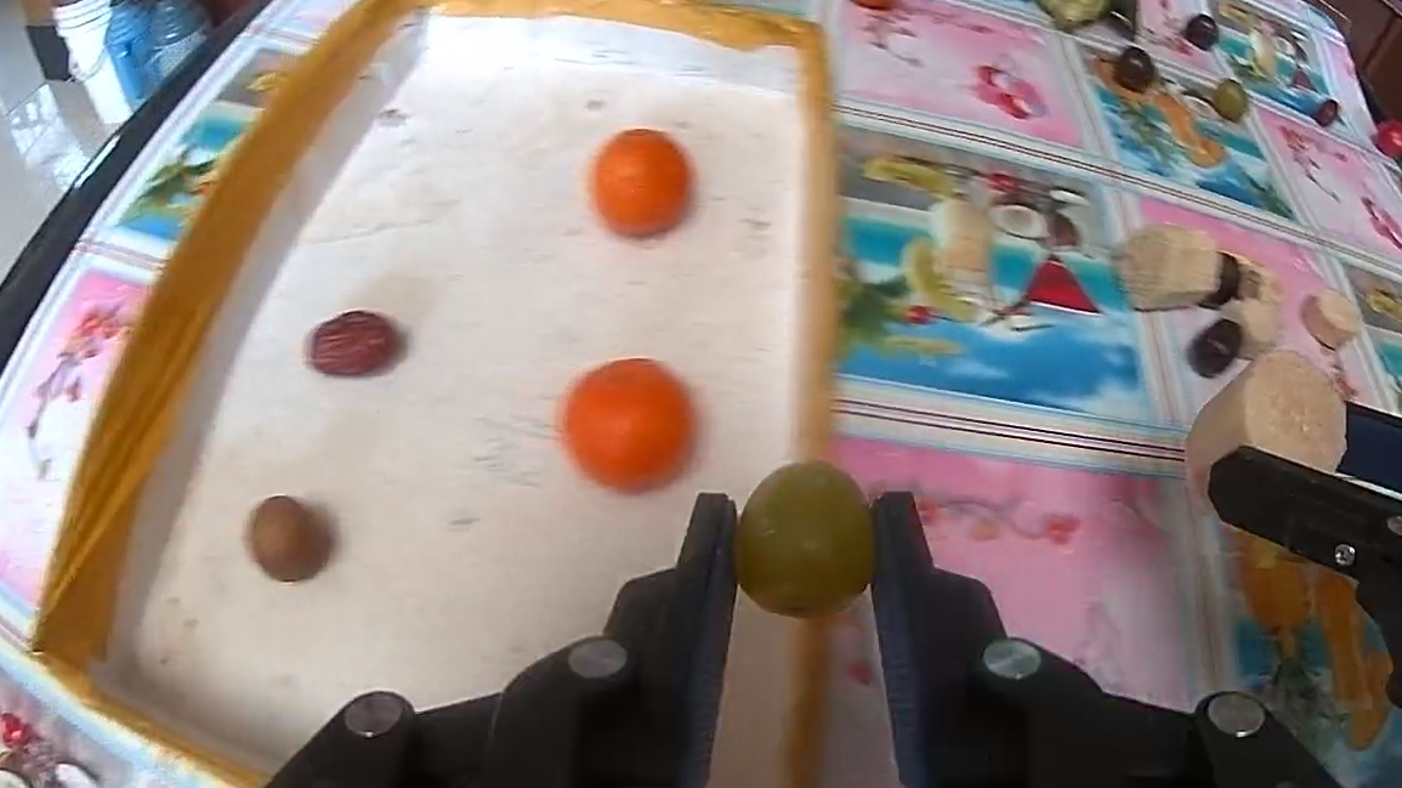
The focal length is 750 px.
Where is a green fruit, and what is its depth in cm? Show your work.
Pixel: (806, 538)
Opposite edges: (804, 461), (804, 619)
Size in the image = 619 − 461 = 158 px
Physical size ≈ 2.5 cm
Distance = focal length × physical size ÷ size in the image = 750 × 2.5 ÷ 158 = 11.9 cm
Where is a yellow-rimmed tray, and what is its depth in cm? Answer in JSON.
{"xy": [230, 204], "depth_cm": 17.8}
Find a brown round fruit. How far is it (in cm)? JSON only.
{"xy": [290, 538], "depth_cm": 14.7}
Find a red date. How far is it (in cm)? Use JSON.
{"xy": [357, 344], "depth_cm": 18.9}
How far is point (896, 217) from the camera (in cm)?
27.9
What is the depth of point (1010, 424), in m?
0.23
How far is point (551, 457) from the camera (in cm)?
19.4
